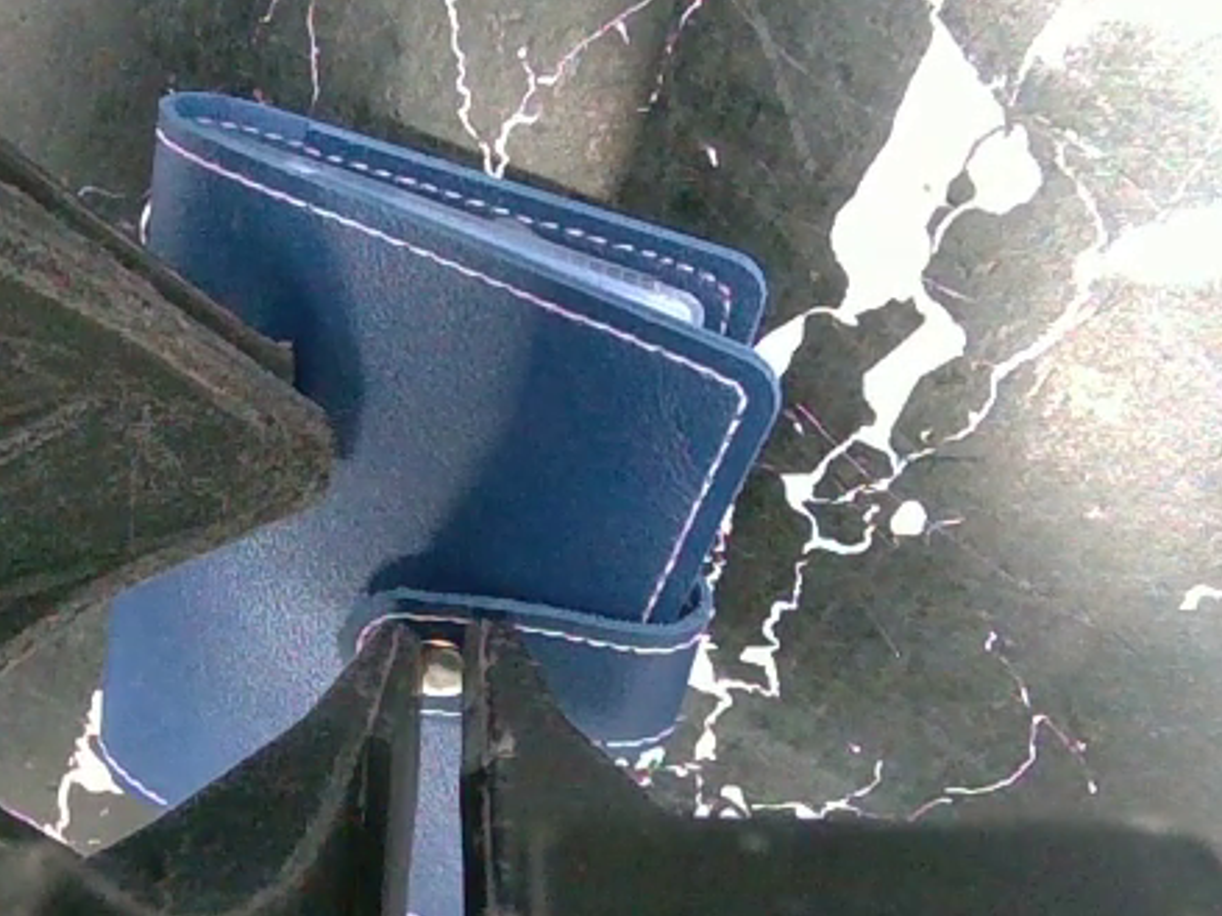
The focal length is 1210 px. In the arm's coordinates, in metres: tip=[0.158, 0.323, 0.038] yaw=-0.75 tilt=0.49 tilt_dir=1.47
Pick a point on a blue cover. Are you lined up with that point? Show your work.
Blue cover: pixel (535, 374)
Going straight down, the gripper lands at: (495, 553)
Error right in the image ≈ 0.010 m
Error up in the image ≈ 0.034 m
Image right, in the arm's axes = (cos(yaw), sin(yaw)) = (cos(-0.75), sin(-0.75)) = (0.732, -0.682)
Image up, in the arm's axes = (-sin(yaw), cos(yaw)) = (0.682, 0.732)
Move = error right × image right + error up × image up = 0.010 × (0.732, -0.682) + 0.034 × (0.682, 0.732) = (0.031, 0.018) m
New position = tip + move = (0.158, 0.323) + (0.031, 0.018) = (0.189, 0.341) m
Distance to move = √(0.031² + 0.018²) = 0.036 m
Lined up (within 0.02 m)? 0.036 ≥ 0.02, so no
